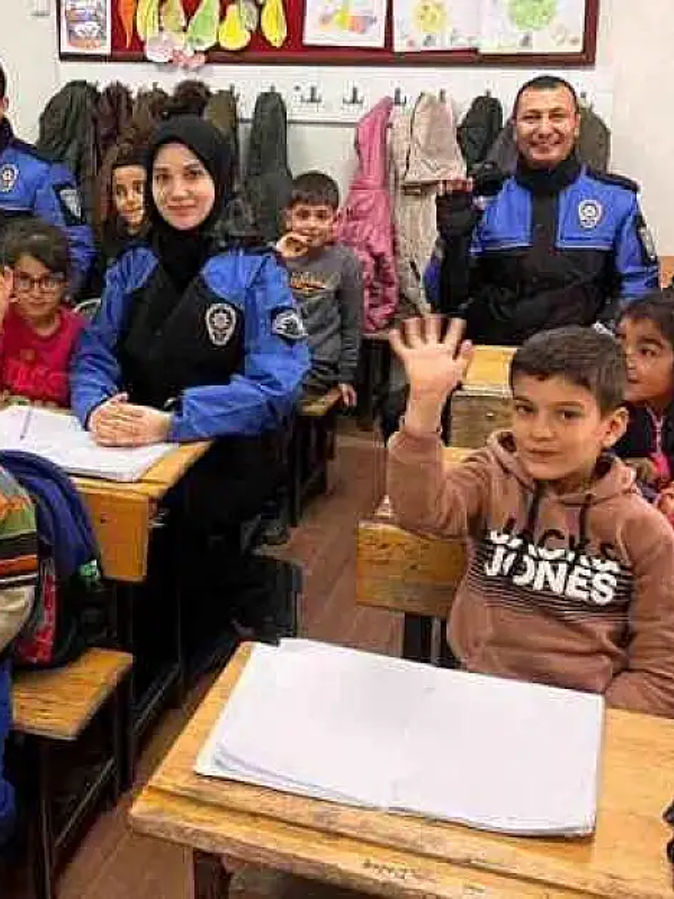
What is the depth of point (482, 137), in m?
4.824
